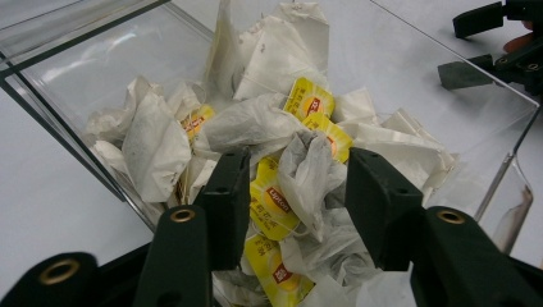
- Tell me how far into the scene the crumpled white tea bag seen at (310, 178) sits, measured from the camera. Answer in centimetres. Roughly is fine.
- Estimated at 11 cm.
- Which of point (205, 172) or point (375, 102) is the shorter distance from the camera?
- The closer one is point (205, 172).
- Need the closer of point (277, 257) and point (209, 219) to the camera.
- Point (209, 219), I think.
